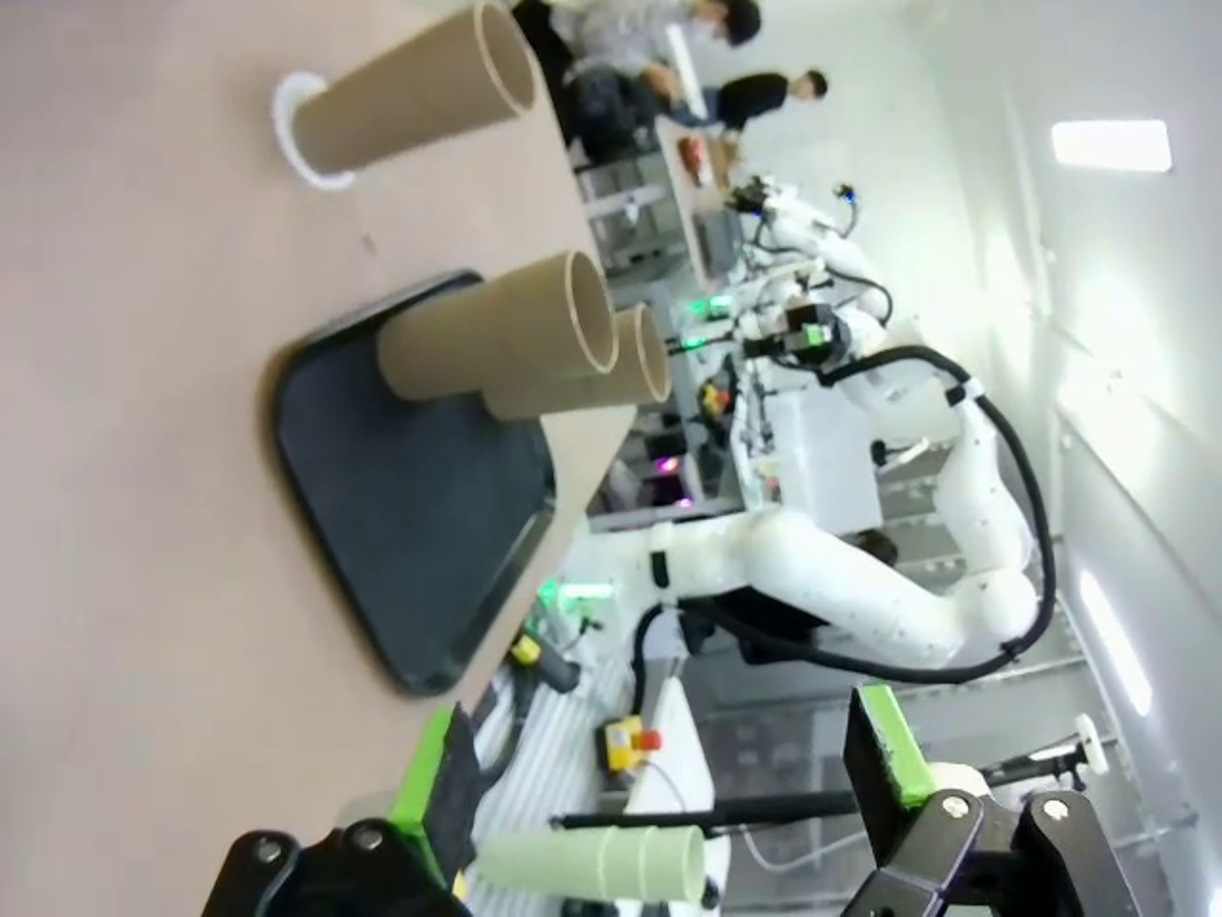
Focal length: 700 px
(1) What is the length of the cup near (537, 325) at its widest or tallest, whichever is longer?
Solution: ~17.2 cm.
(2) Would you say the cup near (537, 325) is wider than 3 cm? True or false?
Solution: True.
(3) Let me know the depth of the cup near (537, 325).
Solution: ~42.9 cm.
